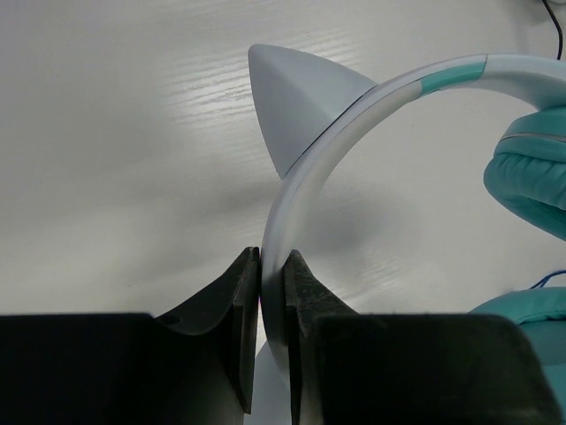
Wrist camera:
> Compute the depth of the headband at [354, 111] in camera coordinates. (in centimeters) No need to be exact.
11
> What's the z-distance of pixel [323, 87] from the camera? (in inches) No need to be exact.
5
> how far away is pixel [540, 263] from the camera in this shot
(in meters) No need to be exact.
0.37
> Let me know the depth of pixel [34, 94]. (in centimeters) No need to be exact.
22
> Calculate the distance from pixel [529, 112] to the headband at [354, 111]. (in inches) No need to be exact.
13
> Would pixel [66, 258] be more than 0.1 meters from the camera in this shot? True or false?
True
